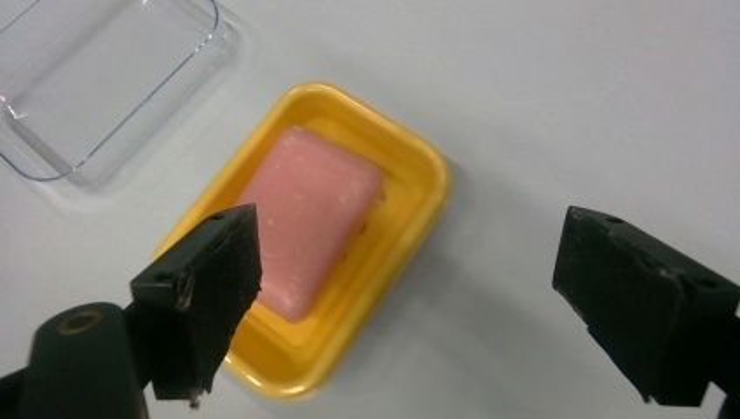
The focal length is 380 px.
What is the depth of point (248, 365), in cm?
15.3
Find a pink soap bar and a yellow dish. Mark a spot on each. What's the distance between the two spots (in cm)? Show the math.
Pink soap bar: at (311, 189), depth ≈ 16.4 cm
Yellow dish: at (283, 357), depth ≈ 17.0 cm
Difference across the image ≈ 7.6 cm
Depth difference = 17.0 − 16.4 = 0.6 cm
Distance = √(difference across the image² + depth difference²) = √(7.6² + 0.6²) = 7.6 cm
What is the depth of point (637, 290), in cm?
7.0
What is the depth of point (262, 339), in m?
0.174
